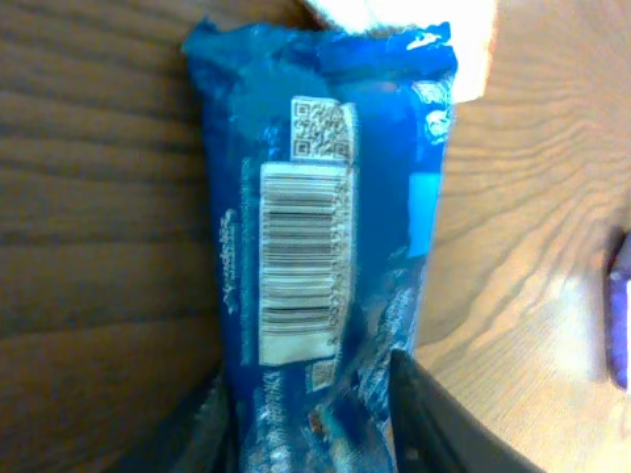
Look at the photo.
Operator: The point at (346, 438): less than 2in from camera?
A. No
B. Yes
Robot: A.
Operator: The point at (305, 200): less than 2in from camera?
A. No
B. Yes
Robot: A.
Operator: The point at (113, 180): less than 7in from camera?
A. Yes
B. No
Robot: A.
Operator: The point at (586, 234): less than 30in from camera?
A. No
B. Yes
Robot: B.
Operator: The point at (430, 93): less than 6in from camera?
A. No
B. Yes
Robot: B.
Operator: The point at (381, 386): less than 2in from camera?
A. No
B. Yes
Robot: A.
